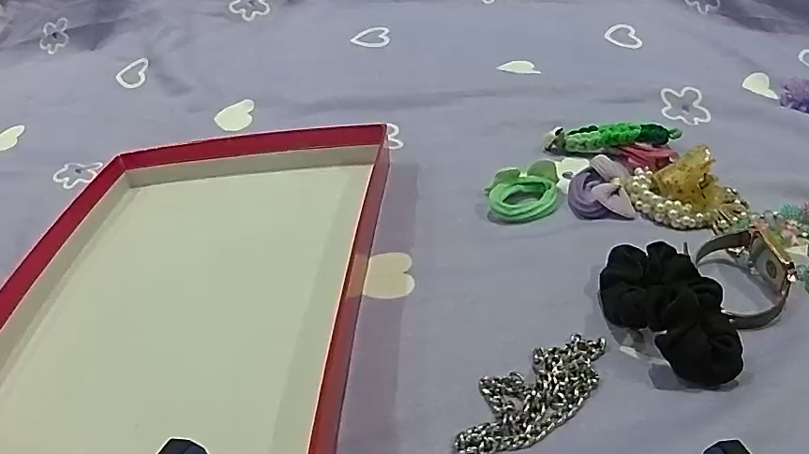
Relative to the purple bow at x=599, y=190, is steering to the right a move away from or toward it?
Answer:
toward
To fix the centring error on the purple bow, should the camera be rotated right or left?
Answer:
right
